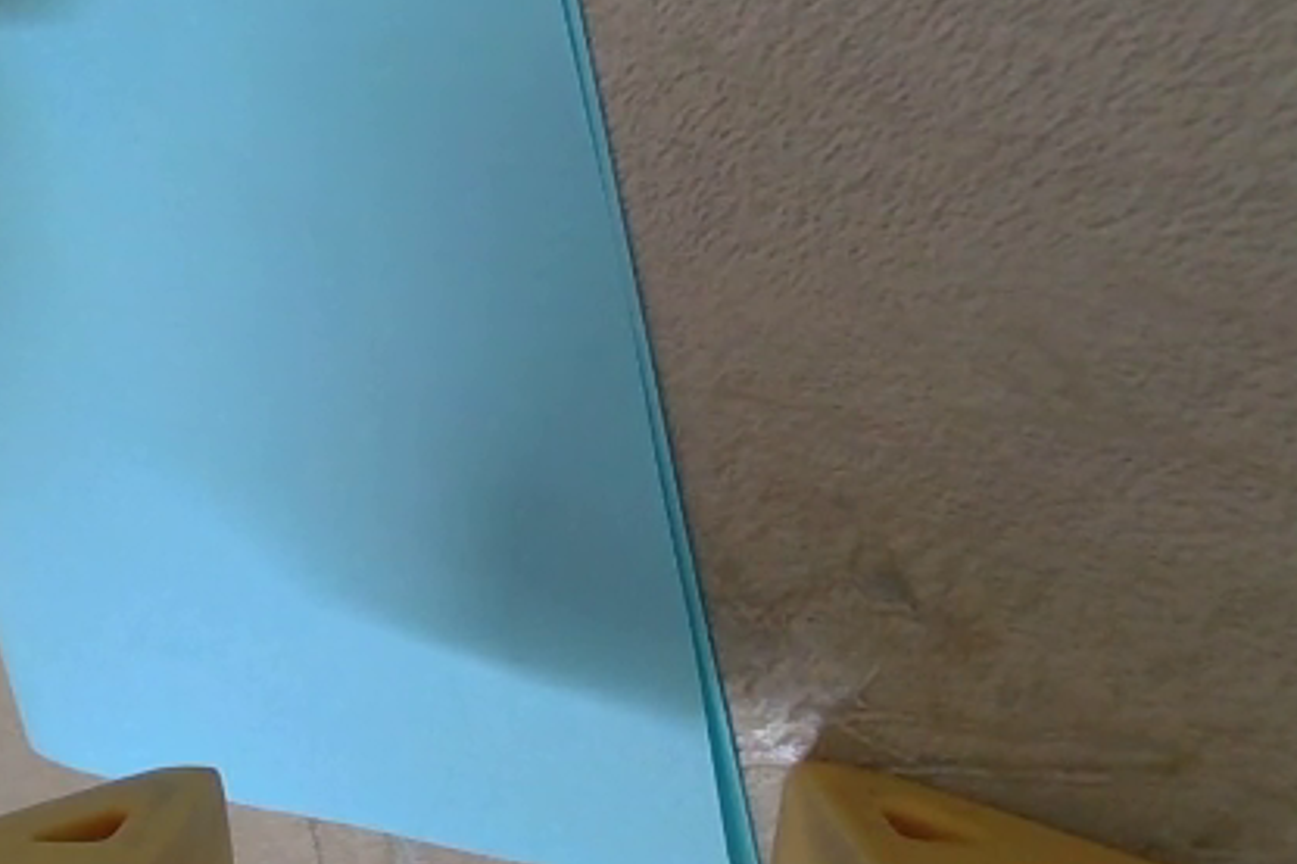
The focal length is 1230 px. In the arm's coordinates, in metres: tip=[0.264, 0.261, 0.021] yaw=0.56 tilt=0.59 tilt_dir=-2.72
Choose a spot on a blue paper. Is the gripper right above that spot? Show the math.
Blue paper: pixel (254, 269)
Going straight down, the gripper lands at: (587, 741)
Offset right in the picture ≈ -0.033 m
Offset up in the picture ≈ 0.036 m
Picture right, in the arm's axes = (cos(yaw), sin(yaw)) = (cos(0.56), sin(0.56)) = (0.847, 0.531)
Picture up, in the arm's axes = (-sin(yaw), cos(yaw)) = (-0.531, 0.847)
Move = offset right × picture right + offset up × picture up = -0.033 × (0.847, 0.531) + 0.036 × (-0.531, 0.847) = (-0.047, 0.013) m
New position = tip + move = (0.264, 0.261) + (-0.047, 0.013) = (0.217, 0.274) m
Distance to move = √((-0.047)² + 0.013²) = 0.049 m
Lined up (within 0.02 m)? 0.049 ≥ 0.02, so no
